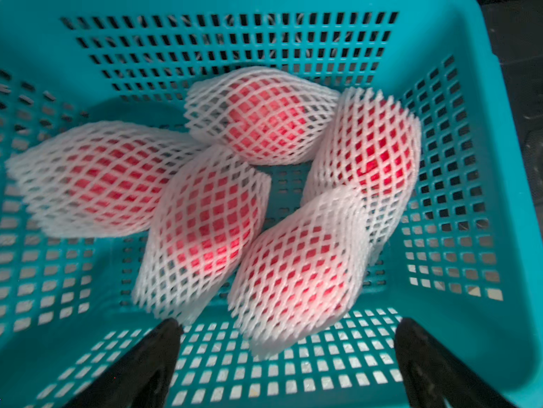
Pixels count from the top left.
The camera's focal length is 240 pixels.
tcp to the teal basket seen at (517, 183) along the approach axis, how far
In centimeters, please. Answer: 7.2 centimeters
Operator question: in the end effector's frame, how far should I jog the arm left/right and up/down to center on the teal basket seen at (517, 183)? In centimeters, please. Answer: right by 14.1 centimeters / up by 3.1 centimeters
